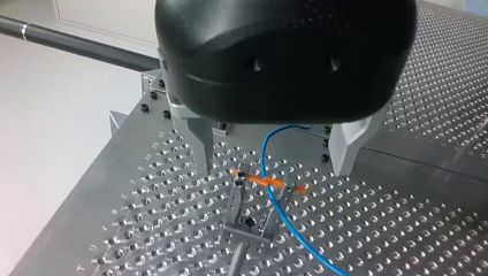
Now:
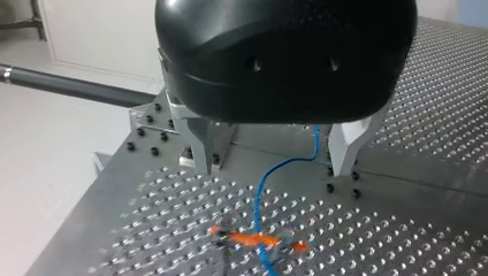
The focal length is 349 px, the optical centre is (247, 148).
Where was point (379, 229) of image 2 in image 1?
[366, 196]
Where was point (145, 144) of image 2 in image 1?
[158, 107]
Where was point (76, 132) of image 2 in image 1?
[78, 93]
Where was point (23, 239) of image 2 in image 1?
[26, 193]
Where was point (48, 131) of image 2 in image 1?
[51, 90]
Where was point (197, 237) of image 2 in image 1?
[204, 192]
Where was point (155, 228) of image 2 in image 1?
[168, 181]
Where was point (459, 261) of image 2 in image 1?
[434, 228]
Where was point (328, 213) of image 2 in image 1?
[321, 180]
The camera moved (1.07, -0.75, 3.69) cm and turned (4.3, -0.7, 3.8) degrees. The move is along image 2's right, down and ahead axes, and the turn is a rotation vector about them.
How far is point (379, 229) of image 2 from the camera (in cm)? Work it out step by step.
In image 1: (366, 196)
Lens distortion: small
Corrected for the turn = (366, 196) rotated by (-4.3, 0.7, -3.8) degrees = (376, 215)
Disparity in y = 215 - 229 = -14 px
Pixels from centre = 215 - 148 = 67 px
Depth = (focal length * move down - pixels from centre * move ahead) / disparity = (349 * (-0.75) - 67 * 3.69) / (-14) = (-261.75 - 247.23) / (-14) = -508.98 / (-14) = 36.4 cm
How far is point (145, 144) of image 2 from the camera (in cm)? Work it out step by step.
In image 1: (158, 107)
Lens distortion: small
Corrected for the turn = (158, 107) rotated by (-4.3, 0.7, -3.8) degrees = (161, 139)
Disparity in x = 161 - 145 = 16 px
Pixels from centre = 161 - 247 = -86 px
Depth = (focal length * move right - pixels from centre * move ahead) / disparity = (349 * 1.07 - (-86) * 3.69) / 16 = (373.43 - (-317.34)) / 16 = 690.77 / 16 = 43.2 cm
